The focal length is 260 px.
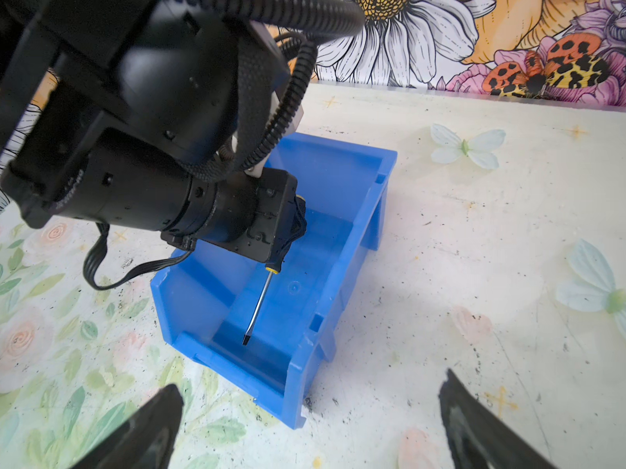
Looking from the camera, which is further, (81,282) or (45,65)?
(81,282)

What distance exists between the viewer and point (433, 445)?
224 millimetres

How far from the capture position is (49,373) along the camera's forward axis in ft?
1.045

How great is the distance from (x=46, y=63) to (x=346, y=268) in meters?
0.179

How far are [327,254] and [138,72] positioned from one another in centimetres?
26.8

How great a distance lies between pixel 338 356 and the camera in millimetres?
274

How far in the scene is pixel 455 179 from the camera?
1.218 feet

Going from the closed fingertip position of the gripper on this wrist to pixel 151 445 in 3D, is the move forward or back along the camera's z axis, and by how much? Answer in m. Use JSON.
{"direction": "back", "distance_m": 0.019}

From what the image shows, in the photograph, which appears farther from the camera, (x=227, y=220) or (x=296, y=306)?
(x=296, y=306)

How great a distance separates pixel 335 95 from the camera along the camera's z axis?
1.722 feet

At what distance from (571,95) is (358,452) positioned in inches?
22.68

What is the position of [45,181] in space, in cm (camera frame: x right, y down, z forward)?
(-11.4, -2.1, 11.2)

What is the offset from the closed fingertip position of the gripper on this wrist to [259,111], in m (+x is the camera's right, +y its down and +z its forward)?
(-0.020, -0.101, 0.016)

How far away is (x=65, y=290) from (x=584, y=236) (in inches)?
26.93

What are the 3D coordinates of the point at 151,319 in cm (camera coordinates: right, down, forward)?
(-21.0, 10.3, 33.5)

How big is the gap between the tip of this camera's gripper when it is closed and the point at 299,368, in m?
0.086

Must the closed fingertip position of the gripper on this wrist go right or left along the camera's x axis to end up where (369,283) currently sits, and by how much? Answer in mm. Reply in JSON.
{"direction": "right", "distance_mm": 69}

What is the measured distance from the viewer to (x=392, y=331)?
279mm

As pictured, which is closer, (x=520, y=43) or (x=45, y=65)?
(x=45, y=65)

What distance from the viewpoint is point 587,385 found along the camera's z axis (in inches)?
9.01

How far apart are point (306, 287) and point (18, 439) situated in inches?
14.28

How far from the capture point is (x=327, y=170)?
11.91 inches

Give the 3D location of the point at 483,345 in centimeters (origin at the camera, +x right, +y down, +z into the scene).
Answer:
(17.0, 10.4, 25.8)

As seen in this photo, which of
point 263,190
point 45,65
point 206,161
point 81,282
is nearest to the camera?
point 45,65

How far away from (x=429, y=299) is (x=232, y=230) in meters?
0.224

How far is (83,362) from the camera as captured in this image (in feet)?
1.045

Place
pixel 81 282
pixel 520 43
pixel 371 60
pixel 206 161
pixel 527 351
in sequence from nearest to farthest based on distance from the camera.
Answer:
pixel 206 161
pixel 527 351
pixel 81 282
pixel 520 43
pixel 371 60
